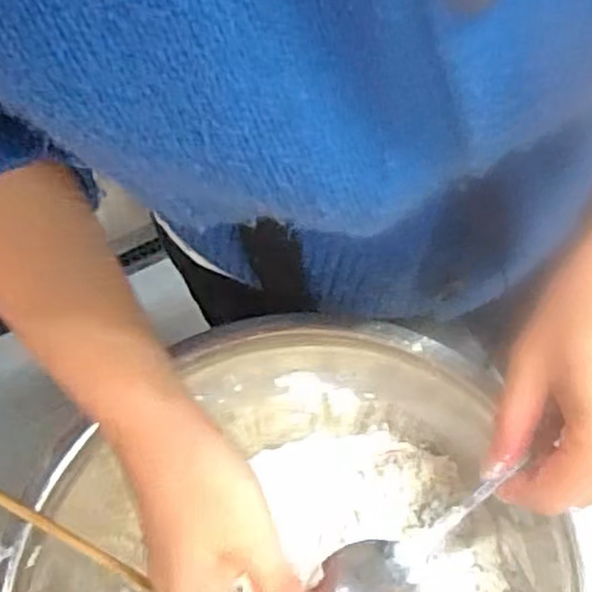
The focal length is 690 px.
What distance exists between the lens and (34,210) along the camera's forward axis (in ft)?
1.02

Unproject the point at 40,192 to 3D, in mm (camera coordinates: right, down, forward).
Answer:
(-103, -41, 315)

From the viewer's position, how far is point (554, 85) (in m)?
0.19

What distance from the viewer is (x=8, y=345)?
1.46m

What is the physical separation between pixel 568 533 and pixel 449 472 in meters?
0.10

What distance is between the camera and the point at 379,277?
14.28 inches

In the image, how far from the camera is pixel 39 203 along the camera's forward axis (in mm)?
313

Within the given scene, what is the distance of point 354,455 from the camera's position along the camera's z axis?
421mm

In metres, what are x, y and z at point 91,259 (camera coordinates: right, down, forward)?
(-0.084, -0.013, 0.315)

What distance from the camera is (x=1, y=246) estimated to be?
1.019 ft

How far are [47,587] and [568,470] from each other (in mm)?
256

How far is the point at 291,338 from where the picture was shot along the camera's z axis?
361mm

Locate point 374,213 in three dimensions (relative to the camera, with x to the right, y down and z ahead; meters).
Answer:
(0.028, -0.027, 0.234)

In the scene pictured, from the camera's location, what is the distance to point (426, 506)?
1.248 ft
